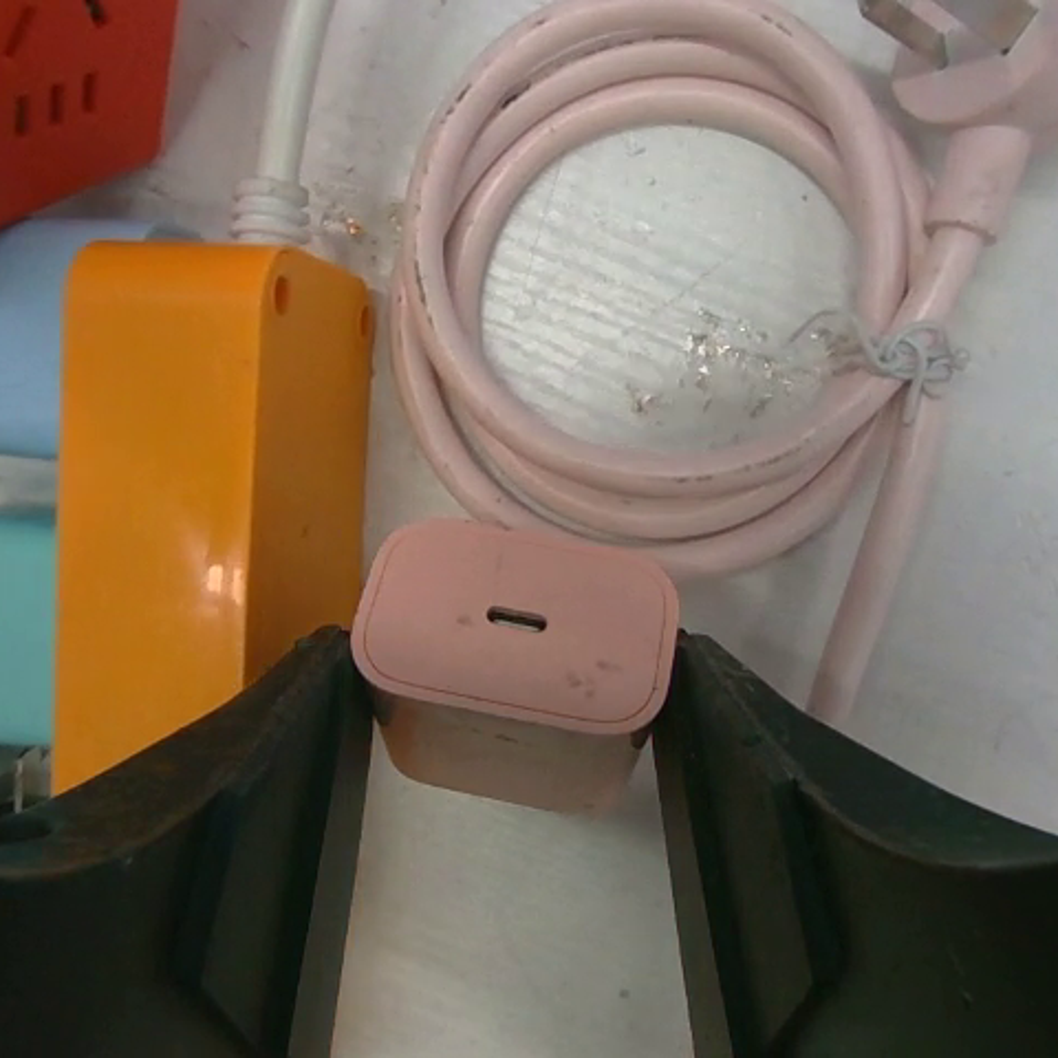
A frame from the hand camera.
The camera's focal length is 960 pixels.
Query: Tracing a straight line with your finger from the orange power strip toward the plug, do you move right or left?
Result: Right.
Query: To move the view from the orange power strip over to the plug, should the frame pan left or right?
Result: Right.
